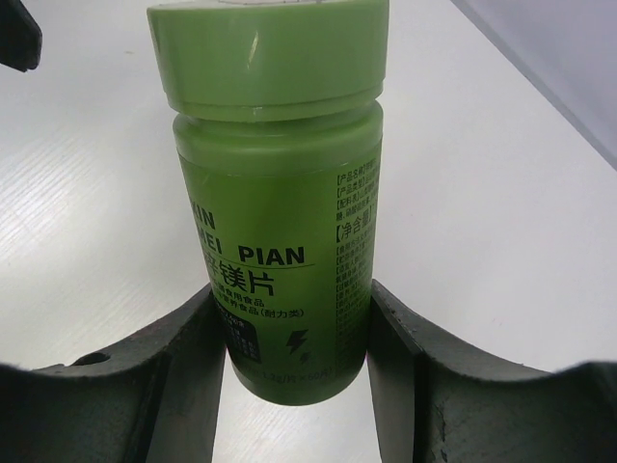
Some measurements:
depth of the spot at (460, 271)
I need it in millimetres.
392 mm
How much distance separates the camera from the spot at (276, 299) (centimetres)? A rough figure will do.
9 cm
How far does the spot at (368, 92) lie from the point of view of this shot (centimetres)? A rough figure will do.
8 cm
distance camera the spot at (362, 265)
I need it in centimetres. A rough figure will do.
10 cm
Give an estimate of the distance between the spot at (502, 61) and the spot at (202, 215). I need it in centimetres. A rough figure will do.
48 cm
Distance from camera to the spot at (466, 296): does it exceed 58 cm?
No
